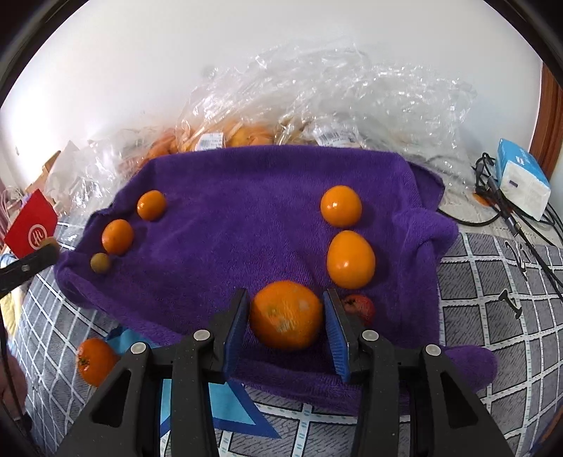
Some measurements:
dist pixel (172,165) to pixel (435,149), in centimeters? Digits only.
35.5
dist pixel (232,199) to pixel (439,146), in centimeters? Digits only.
27.7
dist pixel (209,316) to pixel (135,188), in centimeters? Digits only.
21.2
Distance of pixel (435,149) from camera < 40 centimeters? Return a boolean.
true
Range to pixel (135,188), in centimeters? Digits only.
23.1
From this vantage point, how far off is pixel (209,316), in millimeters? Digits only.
136
